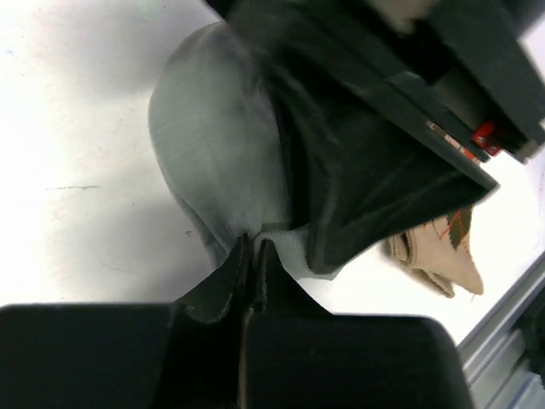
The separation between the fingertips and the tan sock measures 11cm.
